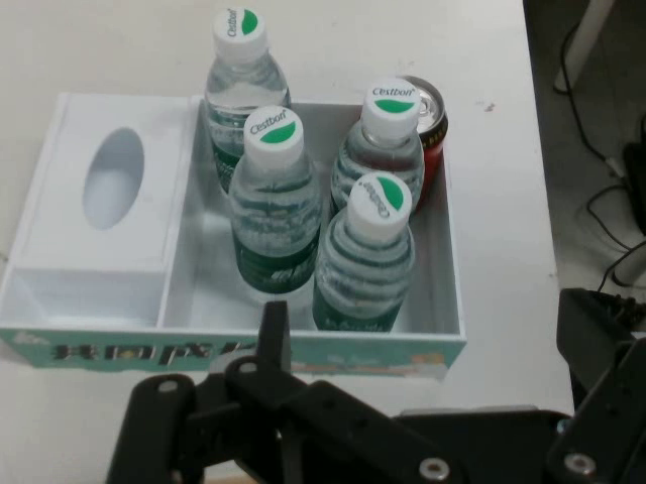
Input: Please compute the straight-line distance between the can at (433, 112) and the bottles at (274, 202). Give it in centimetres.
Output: 14.8 centimetres.
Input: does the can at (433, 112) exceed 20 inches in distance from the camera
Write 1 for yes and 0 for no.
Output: 0
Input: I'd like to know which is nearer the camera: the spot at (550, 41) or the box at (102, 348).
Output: The box at (102, 348).
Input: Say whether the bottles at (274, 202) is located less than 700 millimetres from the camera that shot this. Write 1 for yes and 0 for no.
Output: 1
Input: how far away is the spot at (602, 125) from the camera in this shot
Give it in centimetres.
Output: 130.7 centimetres.
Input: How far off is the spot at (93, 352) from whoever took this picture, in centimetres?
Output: 41.2 centimetres.
